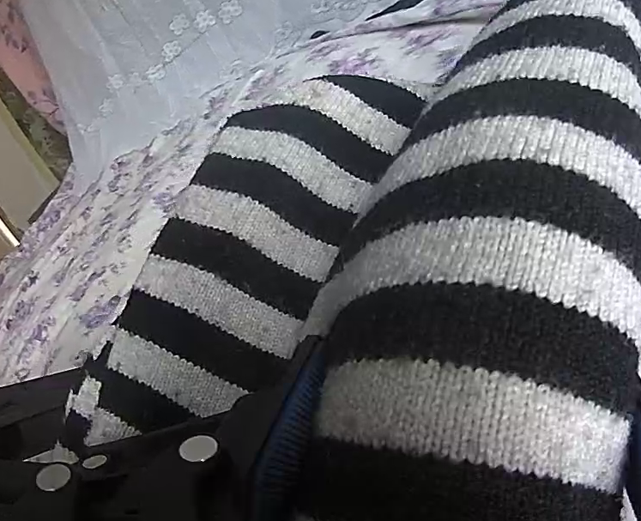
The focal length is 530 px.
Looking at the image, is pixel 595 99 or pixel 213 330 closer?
pixel 595 99

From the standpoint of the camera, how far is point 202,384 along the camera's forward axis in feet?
0.49

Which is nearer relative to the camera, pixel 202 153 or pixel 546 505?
pixel 546 505

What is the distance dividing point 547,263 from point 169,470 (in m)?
0.07

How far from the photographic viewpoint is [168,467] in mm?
79

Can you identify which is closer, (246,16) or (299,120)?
(299,120)

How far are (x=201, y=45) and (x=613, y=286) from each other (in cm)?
91.0

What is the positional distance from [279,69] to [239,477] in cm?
63.2

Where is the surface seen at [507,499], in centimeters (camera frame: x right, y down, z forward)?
(2.4, 3.4, 6.4)

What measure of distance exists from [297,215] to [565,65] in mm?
97

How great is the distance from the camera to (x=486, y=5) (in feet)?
1.38

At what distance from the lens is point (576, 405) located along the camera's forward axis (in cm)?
6.9

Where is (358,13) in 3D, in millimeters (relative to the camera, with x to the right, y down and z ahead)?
(41, -356, 707)

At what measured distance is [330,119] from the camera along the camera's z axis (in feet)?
0.61

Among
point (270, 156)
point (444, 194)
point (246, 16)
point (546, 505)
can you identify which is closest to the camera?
point (546, 505)

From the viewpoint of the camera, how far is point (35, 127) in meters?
1.64

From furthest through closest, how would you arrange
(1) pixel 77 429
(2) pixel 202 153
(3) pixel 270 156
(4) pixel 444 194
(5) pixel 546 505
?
(2) pixel 202 153 → (3) pixel 270 156 → (1) pixel 77 429 → (4) pixel 444 194 → (5) pixel 546 505

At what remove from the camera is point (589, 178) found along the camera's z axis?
0.08m

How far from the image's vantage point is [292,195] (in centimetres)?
17.3

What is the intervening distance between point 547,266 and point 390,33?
532 mm

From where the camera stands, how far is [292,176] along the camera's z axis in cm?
17.6

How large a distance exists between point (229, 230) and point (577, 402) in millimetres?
121

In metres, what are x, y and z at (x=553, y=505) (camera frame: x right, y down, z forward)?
(0.030, 0.036, 0.064)
